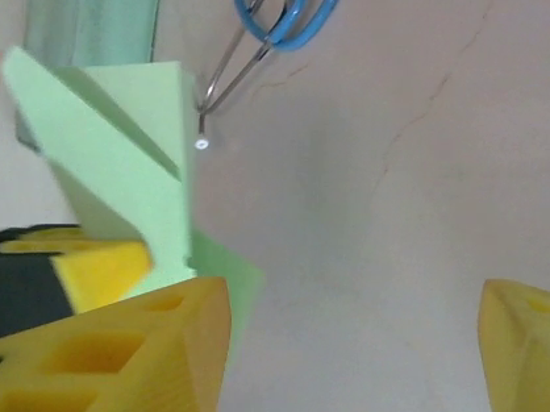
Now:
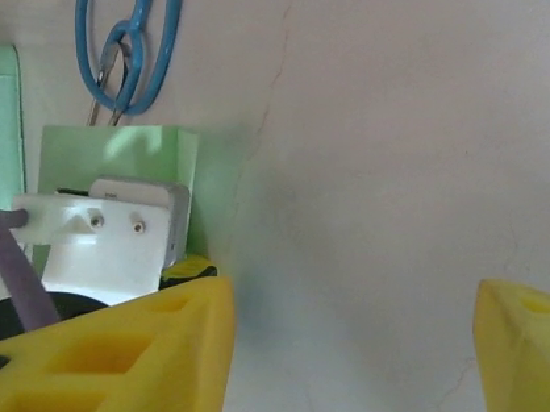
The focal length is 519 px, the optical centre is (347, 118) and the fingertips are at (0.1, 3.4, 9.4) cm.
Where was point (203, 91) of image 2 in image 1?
[371, 42]
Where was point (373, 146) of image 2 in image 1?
out of view
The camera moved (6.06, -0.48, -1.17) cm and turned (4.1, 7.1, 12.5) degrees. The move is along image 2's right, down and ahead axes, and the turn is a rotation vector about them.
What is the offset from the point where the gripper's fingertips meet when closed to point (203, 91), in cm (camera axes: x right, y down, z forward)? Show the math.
Match in image 1: (371, 42)
Lens distortion: small
Corrected for the turn = (371, 42) rotated by (-4.1, -7.1, -12.5) degrees = (294, 83)
Disparity in x = 294 - 203 = 91 px
Pixels from centre = 294 - 347 = -53 px
Depth = (focal length * move right - pixels from centre * move ahead) / disparity = (519 * 6.06 - (-53) * (-1.17)) / 91 = (3145.14 - 62.01) / 91 = 3083.13 / 91 = 33.9 cm
Right of the camera = (x - centre x) * depth / focal length = (203 - 347) * 33.9 / 519 = -9.4 cm
Down from the camera = (y - centre y) * depth / focal length = (91 - 118) * 33.9 / 519 = -1.8 cm
Offset = (right, down, depth) - fingertips = (-9.4, -1.8, 33.9) - (0.1, 3.4, 9.4) = (-9.5, -5.2, 24.5) cm
Would the fingertips close on that exact spot? no
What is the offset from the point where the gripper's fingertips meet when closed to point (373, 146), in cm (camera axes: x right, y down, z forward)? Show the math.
Match in image 1: out of view, so can't triangulate
Depth by eye ~ 24.5 cm
Right of the camera = (x - centre x) * depth / focal length = (373 - 347) * 24.5 / 519 = 1.2 cm
Down from the camera = (y - centre y) * depth / focal length = (146 - 118) * 24.5 / 519 = 1.3 cm
Offset = (right, down, depth) - fingertips = (1.2, 1.3, 24.5) - (0.1, 3.4, 9.4) = (1.1, -2.1, 15.1) cm
Would the fingertips close on that exact spot? no
